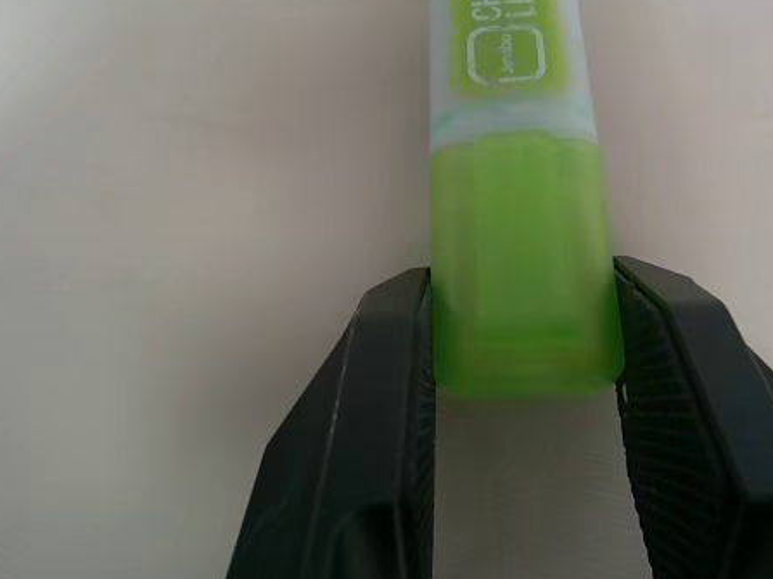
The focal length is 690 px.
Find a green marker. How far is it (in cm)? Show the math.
Location: (516, 142)
Endpoints: (432, 113), (591, 103)
Apparent size = sqrt((591 - 432)**2 + (113 - 103)**2) = 159 px
True size ~ 2.2 cm
Depth = focal length * true size / apparent size = 690 * 2.2 / 159 = 9.5 cm
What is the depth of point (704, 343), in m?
0.069
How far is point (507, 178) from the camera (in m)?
0.090
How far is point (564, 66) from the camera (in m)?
0.096
